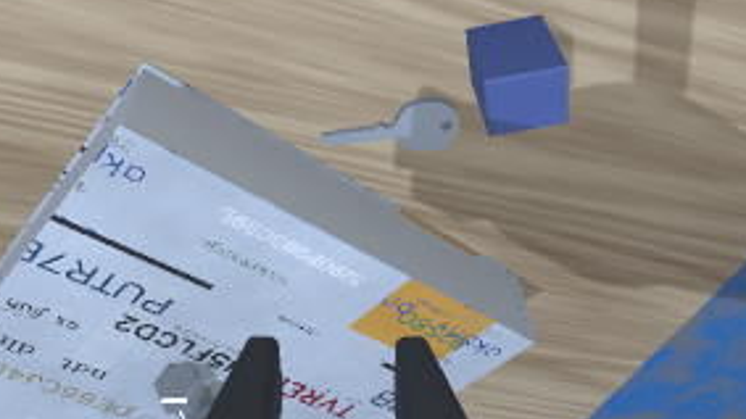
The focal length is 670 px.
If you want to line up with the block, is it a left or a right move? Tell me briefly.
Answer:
My answer: right.
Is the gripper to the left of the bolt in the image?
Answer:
No.
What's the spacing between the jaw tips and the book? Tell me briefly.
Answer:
My estimate: 0.124 m.
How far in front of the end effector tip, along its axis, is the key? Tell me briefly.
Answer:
0.114 m in the pointing direction.
